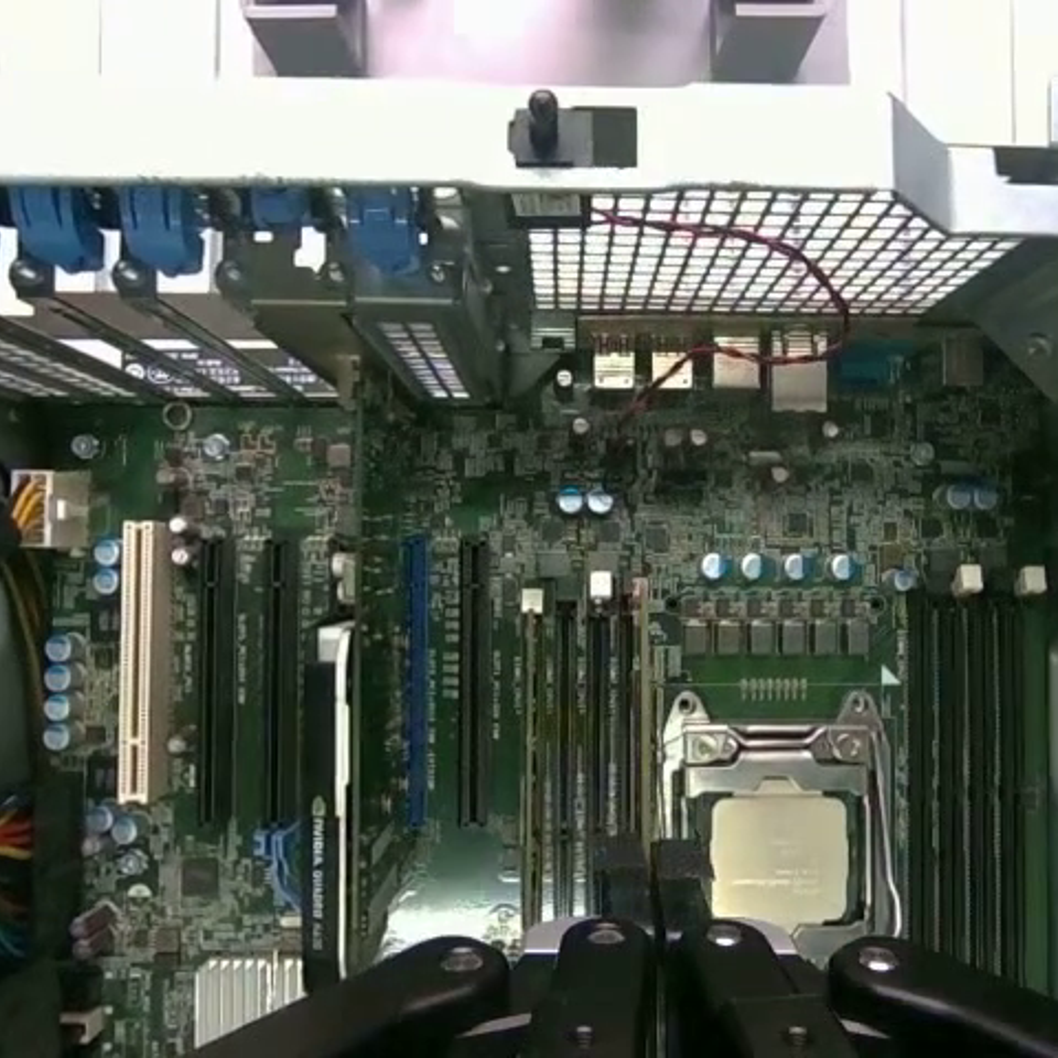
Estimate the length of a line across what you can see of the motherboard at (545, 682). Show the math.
Physical size ≈ 31.7 cm
Edge pixels: (51, 726), (1043, 639)
Size in pixels = √((1043 - 51)² + (726 - 639)²) = 996 px
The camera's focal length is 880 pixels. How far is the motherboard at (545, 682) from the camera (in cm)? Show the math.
Distance = focal length · physical size / size in pixels = 880 · 31.7 / 996 = 28.0 cm
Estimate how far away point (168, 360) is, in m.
0.225
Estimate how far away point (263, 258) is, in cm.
17.3
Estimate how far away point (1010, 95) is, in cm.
31.1
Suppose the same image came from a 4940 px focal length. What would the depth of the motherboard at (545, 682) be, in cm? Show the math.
Distance = focal length · physical size / size in pixels = 4940 · 31.7 / 996 = 157.2 cm
